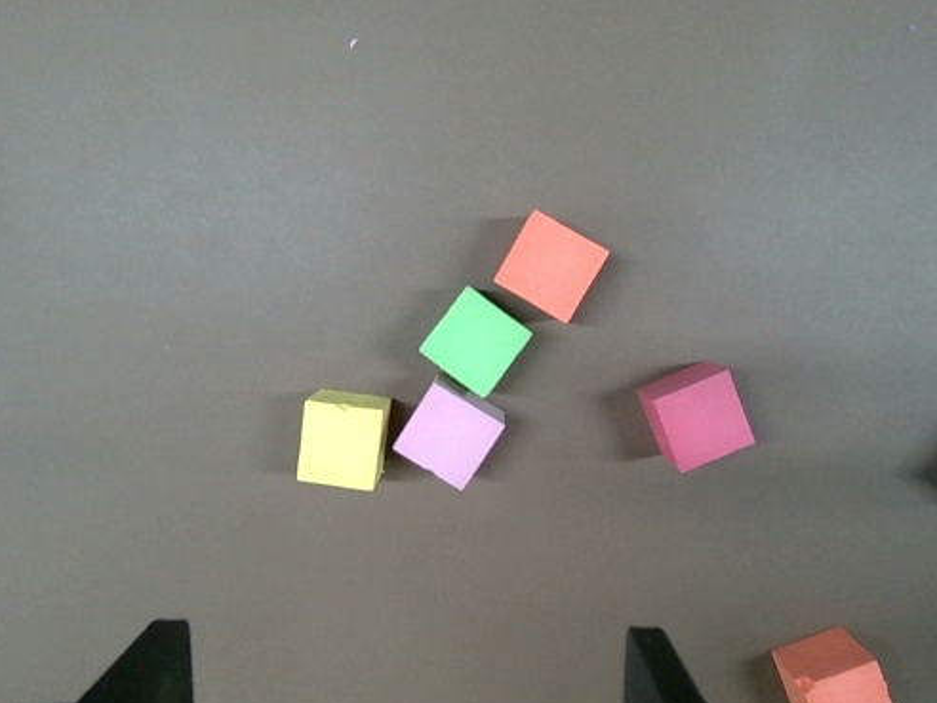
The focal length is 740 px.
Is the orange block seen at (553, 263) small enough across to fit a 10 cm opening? yes
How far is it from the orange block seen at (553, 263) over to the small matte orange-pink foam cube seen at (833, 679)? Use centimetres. Close to 39.4 cm.
